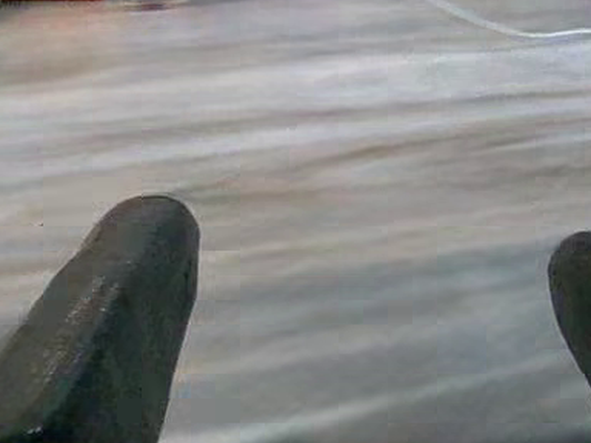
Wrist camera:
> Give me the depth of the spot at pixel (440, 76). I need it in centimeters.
Roughly 35.6 cm from the viewpoint.
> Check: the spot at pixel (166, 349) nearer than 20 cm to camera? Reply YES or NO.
YES
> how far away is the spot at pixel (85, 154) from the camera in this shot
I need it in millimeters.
The depth is 284 mm.
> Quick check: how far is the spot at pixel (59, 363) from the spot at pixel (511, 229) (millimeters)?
Looks like 189 mm.
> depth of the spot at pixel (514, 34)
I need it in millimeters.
420 mm from the camera.
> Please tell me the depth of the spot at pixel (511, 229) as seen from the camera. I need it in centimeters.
The spot at pixel (511, 229) sits about 22.3 cm away.
